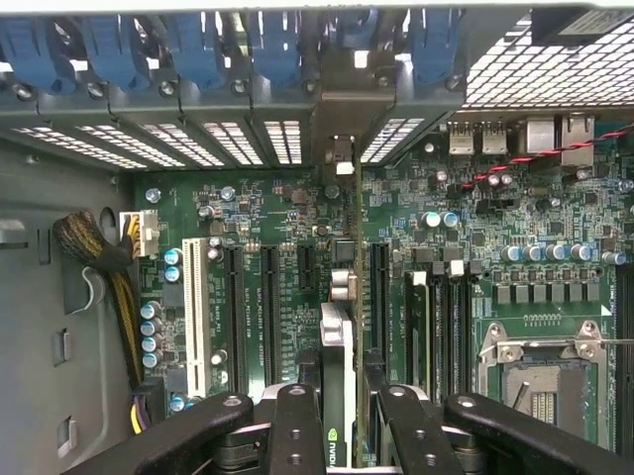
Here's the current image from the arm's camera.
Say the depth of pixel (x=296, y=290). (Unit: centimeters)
22.0 centimeters
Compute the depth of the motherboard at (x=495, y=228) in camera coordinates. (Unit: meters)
0.222 meters
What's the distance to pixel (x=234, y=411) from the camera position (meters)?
0.094 meters
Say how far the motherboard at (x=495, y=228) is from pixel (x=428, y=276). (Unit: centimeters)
5.2 centimeters
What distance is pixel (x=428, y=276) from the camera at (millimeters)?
209 millimeters
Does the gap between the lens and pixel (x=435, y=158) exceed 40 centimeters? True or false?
false
